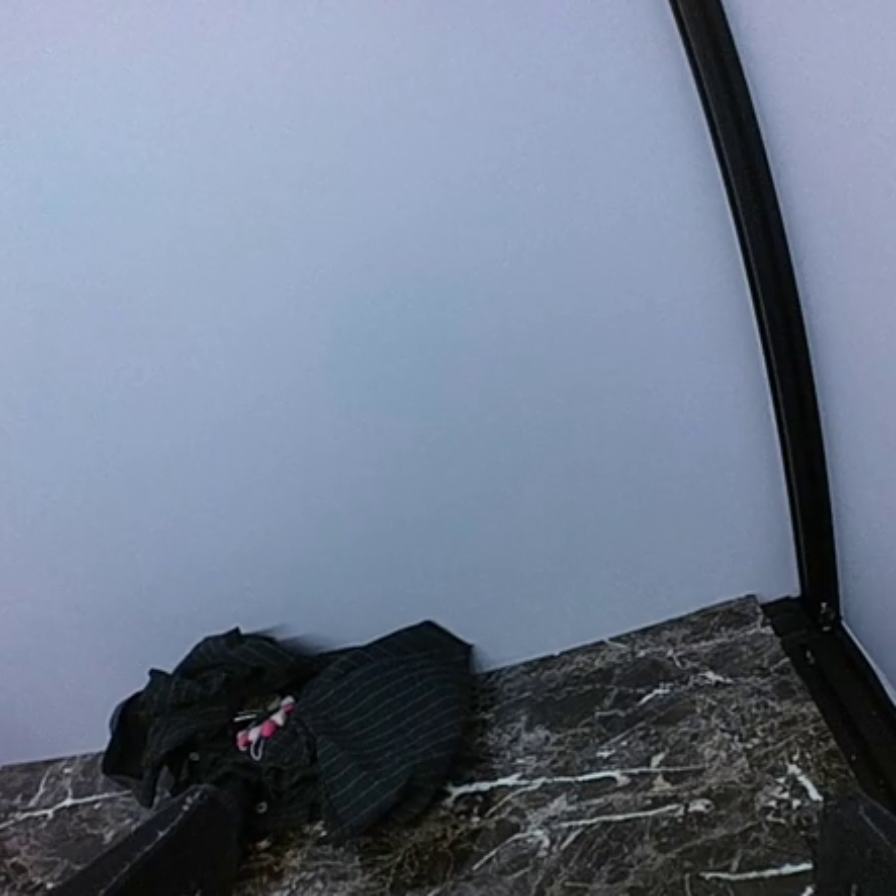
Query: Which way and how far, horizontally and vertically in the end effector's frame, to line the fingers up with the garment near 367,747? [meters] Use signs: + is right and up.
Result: [-0.119, -0.293]
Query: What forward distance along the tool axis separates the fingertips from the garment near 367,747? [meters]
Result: 0.287
